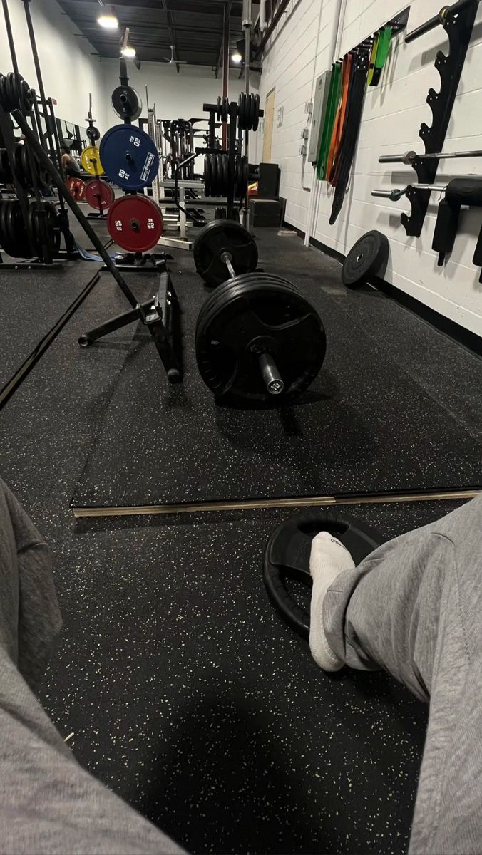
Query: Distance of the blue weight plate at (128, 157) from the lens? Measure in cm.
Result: 369.4 centimetres.
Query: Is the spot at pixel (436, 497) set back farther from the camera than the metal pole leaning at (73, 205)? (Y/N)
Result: N.
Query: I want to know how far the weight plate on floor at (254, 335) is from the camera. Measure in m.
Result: 1.782 metres.
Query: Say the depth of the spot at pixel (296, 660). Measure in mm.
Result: 1218 millimetres.
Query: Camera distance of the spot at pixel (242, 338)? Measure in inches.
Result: 70.2 inches.
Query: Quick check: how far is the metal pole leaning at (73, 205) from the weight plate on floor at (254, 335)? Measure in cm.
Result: 92.6 centimetres.
